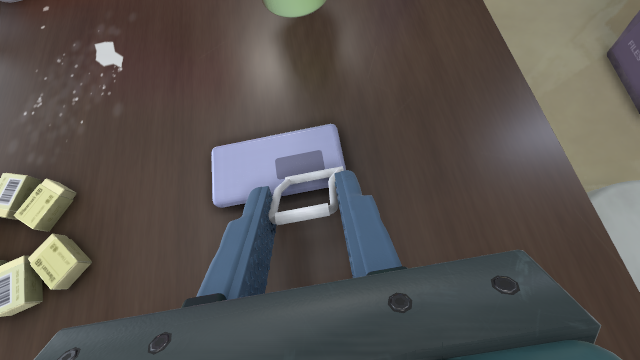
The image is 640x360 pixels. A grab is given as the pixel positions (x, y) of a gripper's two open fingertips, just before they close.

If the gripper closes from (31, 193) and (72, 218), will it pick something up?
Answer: No

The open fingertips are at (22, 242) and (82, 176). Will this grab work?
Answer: Yes

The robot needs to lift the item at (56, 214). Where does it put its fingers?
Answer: [[35, 240], [65, 173]]

